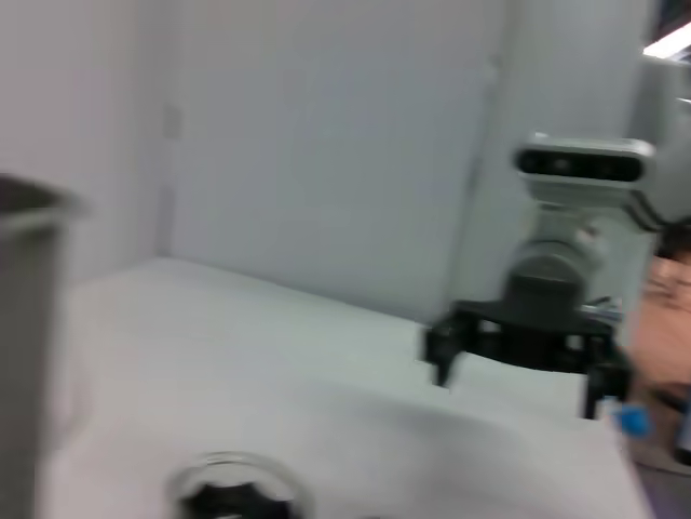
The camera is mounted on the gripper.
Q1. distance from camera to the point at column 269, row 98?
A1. about 85.7cm

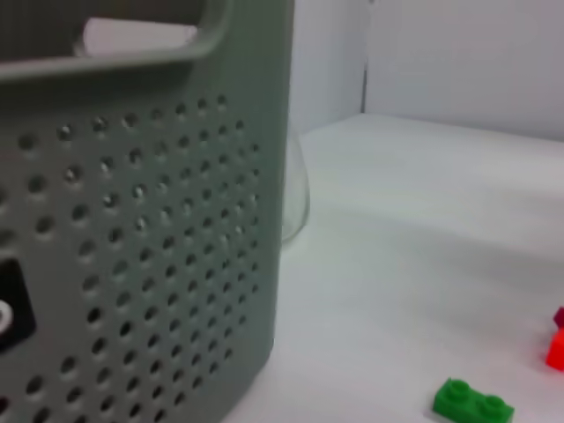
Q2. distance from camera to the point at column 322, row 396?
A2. about 25.6cm

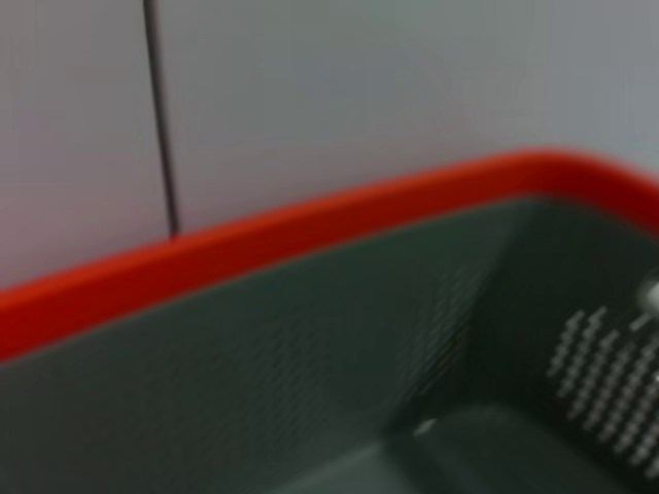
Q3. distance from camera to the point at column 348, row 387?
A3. about 33.7cm

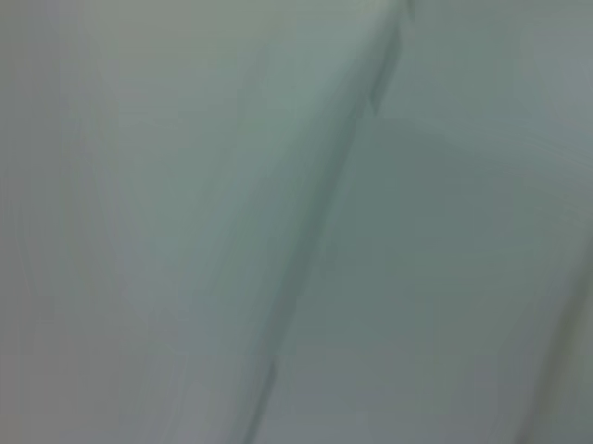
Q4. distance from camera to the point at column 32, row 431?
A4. about 44.3cm

